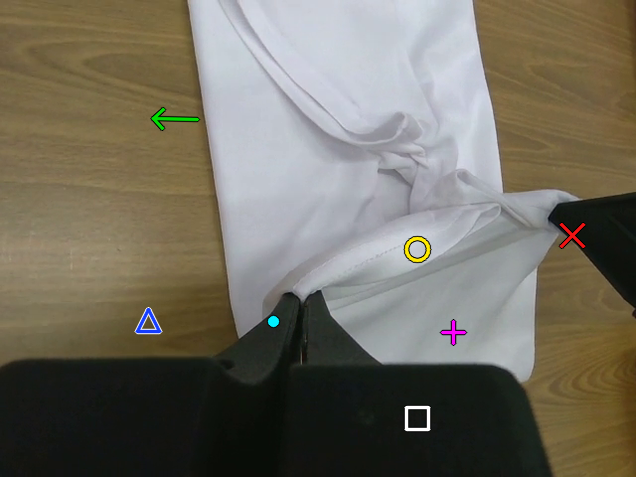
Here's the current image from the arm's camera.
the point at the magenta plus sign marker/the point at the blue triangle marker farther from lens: point at the magenta plus sign marker
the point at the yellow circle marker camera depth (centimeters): 16.4
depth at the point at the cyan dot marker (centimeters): 10.3
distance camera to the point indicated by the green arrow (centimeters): 20.9
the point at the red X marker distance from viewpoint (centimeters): 23.4
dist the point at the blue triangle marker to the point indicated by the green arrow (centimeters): 10.7
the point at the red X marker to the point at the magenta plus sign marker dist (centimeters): 9.4
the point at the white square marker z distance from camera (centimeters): 3.0
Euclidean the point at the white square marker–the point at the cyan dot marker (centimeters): 7.5
